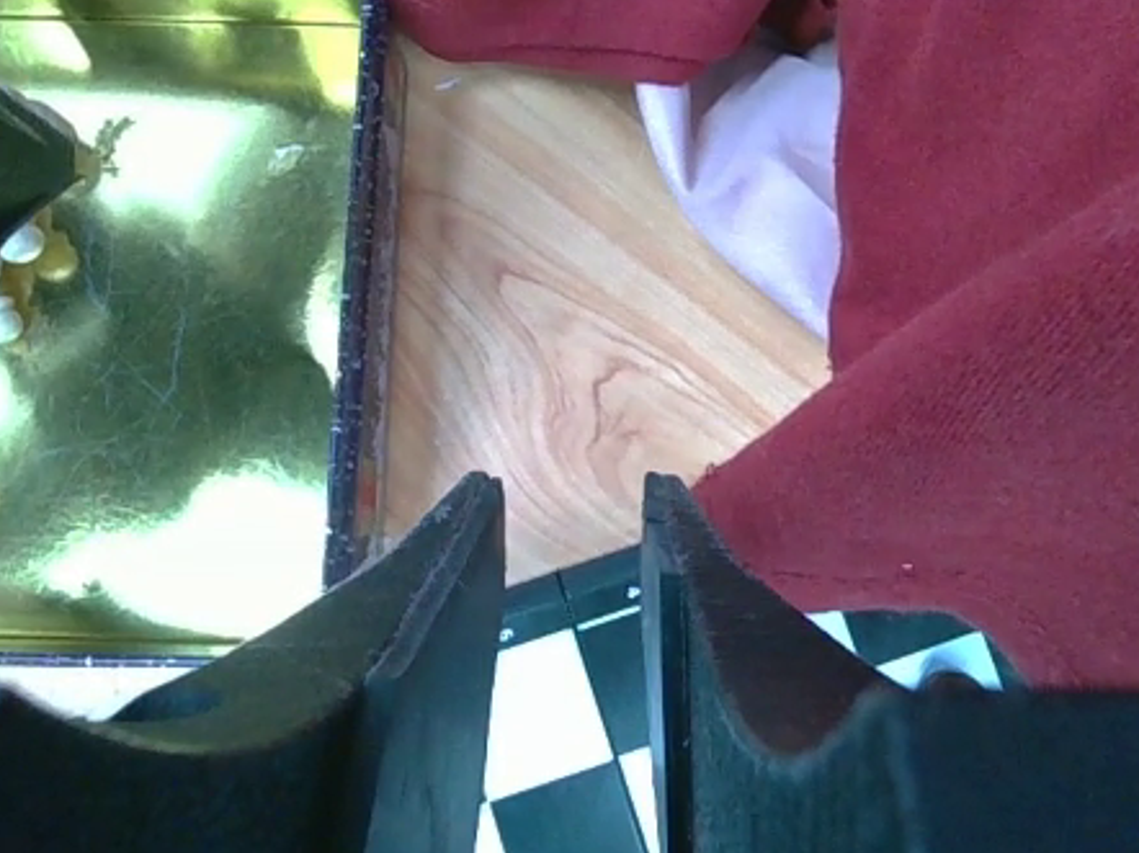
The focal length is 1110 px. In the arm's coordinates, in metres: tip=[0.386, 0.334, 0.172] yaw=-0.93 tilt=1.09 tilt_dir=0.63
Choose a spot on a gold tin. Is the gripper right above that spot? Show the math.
Gold tin: at (158, 439)
Spot straight below the gripper: (576, 557)
Error right in the picture ≈ -0.111 m
Error up in the picture ≈ 0.029 m
Picture right, in the arm's axes = (cos(yaw), sin(yaw)) = (cos(-0.93), sin(-0.93)) = (0.598, -0.802)
Picture up, in the arm's axes = (-sin(yaw), cos(yaw)) = (0.802, 0.598)
Move = error right × picture right + error up × picture up = -0.111 × (0.598, -0.802) + 0.029 × (0.802, 0.598) = (-0.043, 0.106) m
Goal = tip + move = (0.386, 0.334) + (-0.043, 0.106) = (0.343, 0.440) m
Length of the move = √((-0.043)² + 0.106²) = 0.114 m
Lined up (within 0.02 m)? 0.114 ≥ 0.02, so no
